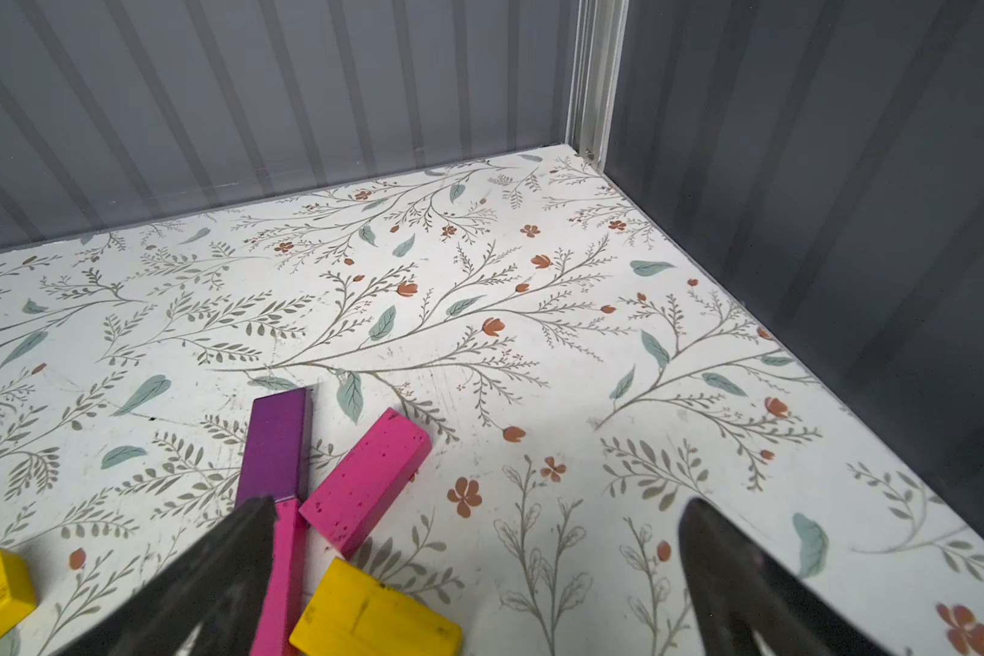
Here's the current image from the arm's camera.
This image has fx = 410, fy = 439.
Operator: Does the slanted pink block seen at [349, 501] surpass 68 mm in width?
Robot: No
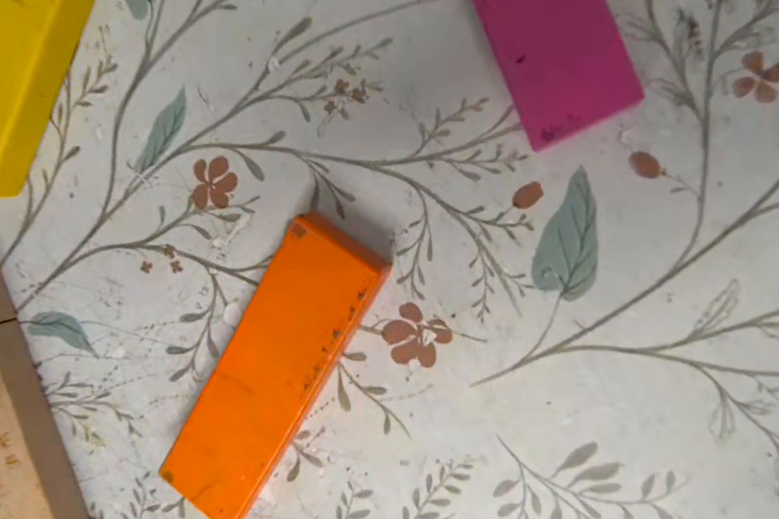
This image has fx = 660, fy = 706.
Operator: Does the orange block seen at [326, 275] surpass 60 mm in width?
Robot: No
